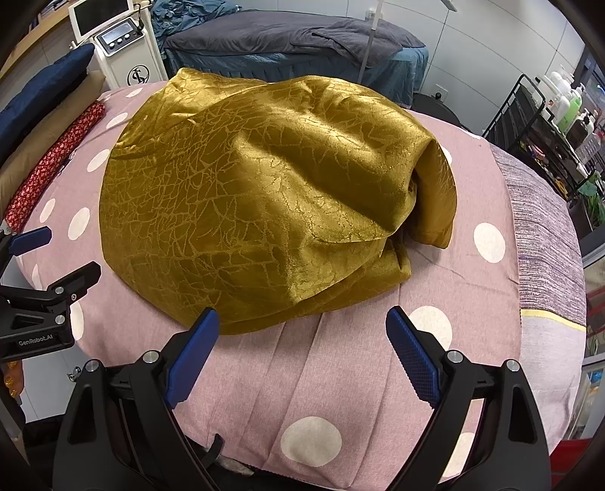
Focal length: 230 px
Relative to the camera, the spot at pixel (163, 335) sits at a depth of 0.252m.
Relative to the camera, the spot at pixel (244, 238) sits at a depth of 0.143m.
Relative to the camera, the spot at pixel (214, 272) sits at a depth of 0.154m.
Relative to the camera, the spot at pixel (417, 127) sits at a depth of 0.129m.
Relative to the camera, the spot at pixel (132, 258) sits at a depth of 0.198m.
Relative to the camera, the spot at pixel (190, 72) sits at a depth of 0.220m.
